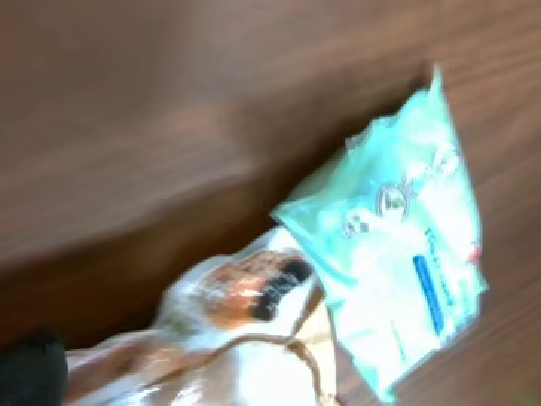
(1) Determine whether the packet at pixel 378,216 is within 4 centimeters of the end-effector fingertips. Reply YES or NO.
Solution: NO
